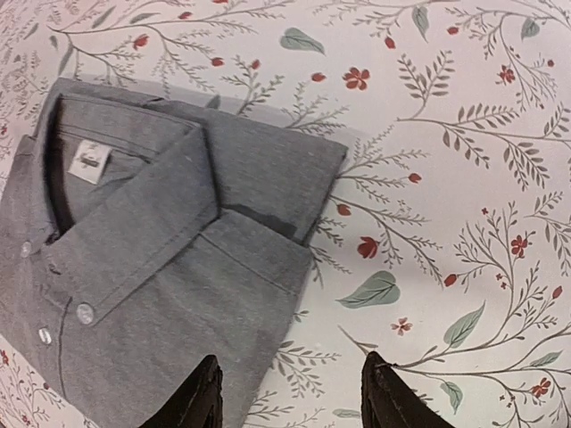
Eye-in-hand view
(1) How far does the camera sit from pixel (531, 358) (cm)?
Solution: ~13.6 centimeters
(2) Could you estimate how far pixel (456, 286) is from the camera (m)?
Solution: ~0.150 meters
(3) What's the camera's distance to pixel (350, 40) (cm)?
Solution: ~17.1 centimeters
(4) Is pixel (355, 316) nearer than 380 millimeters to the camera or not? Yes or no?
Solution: Yes
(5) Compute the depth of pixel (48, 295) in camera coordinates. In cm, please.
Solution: ~15.2 centimeters
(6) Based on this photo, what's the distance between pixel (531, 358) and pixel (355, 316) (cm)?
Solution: ~12.8 centimeters
